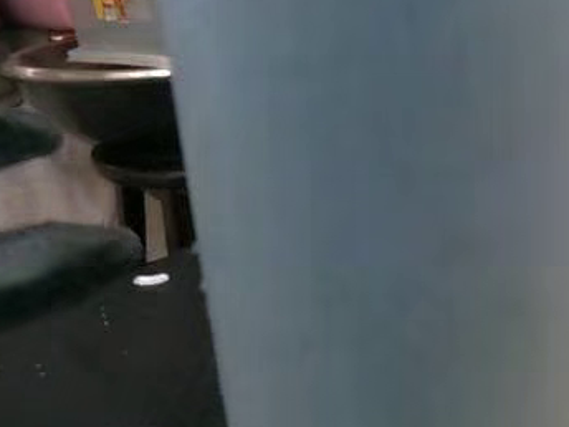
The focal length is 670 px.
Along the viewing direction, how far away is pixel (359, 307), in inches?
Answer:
2.1
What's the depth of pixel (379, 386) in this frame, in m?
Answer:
0.055
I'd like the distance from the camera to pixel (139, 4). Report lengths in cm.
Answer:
64.0
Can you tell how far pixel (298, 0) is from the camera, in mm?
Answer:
49
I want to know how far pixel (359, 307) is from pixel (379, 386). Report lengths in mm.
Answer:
7
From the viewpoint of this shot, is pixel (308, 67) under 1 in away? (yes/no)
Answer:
No.
